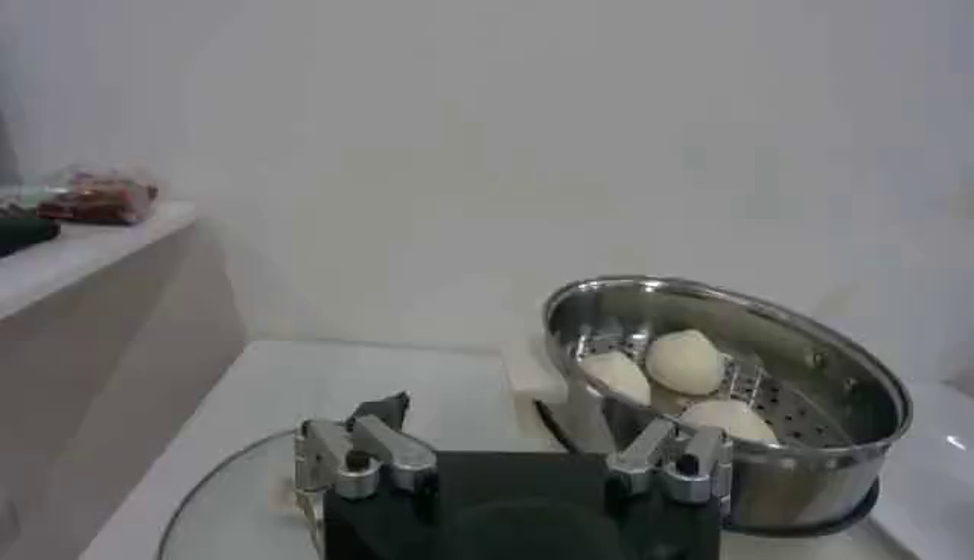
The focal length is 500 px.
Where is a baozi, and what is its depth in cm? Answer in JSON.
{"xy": [685, 361], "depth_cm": 48.3}
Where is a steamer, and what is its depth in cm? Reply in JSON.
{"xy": [822, 455], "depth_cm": 30.6}
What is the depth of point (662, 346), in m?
0.502
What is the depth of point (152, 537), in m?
0.457
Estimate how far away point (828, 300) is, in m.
0.778
